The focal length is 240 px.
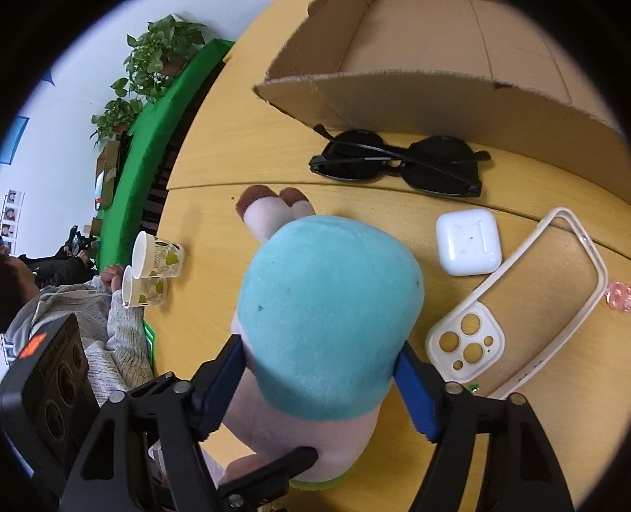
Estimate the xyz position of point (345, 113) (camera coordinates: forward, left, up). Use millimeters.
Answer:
(155, -22, 120)

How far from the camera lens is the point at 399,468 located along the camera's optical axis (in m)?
0.135

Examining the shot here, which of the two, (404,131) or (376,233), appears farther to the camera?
(404,131)

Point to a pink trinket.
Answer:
(617, 295)

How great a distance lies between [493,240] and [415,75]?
0.106m

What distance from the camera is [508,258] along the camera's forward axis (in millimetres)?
119

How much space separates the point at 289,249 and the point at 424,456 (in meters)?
0.176

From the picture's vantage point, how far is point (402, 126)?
15.3cm

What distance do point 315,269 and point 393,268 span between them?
3.2 cm

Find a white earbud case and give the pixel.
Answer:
[467,246]

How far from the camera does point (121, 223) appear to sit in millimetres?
612

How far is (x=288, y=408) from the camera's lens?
0.096 meters

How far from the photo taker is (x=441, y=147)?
5.57 inches

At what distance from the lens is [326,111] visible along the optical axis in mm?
159

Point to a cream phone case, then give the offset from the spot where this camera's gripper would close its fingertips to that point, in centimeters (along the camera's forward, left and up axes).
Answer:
(513, 315), offset (-1.5, -12.4, 0.8)

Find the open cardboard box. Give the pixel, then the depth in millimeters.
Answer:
(434, 79), 84 millimeters

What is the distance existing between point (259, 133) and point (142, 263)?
8.69 inches

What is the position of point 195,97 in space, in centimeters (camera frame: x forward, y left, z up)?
(69.7, 49.4, 70.0)

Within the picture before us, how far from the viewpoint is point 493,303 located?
0.123m

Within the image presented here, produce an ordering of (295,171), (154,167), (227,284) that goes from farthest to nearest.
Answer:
(154,167), (227,284), (295,171)

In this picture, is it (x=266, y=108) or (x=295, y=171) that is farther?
(x=266, y=108)
